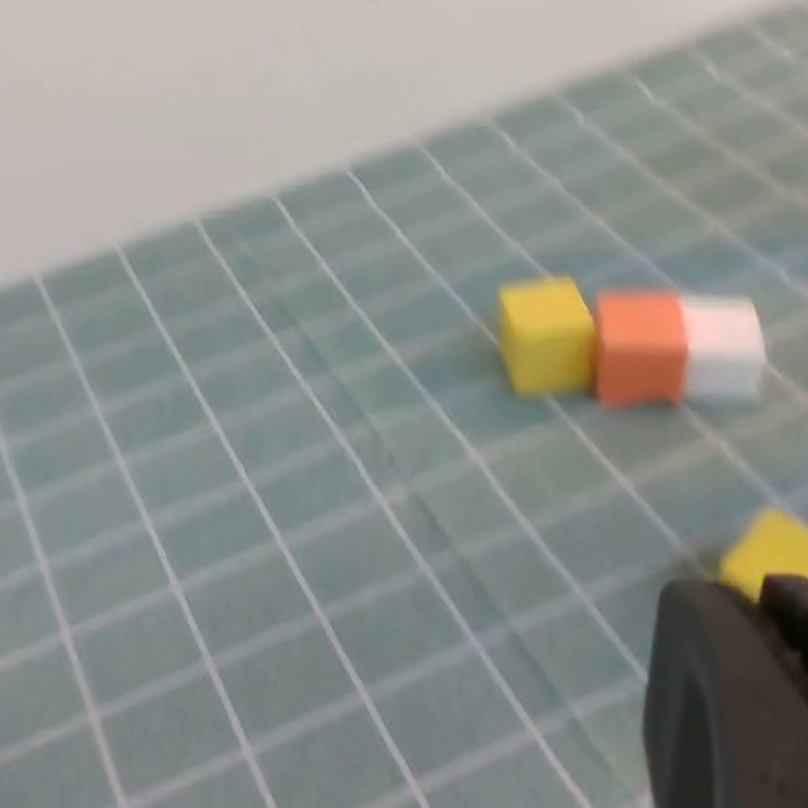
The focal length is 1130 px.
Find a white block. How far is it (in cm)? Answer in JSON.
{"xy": [725, 343], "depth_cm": 51.1}
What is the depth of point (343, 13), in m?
0.667
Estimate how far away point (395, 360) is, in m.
0.577
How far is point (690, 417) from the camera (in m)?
0.519
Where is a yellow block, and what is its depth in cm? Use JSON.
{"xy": [549, 327], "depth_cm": 51.9}
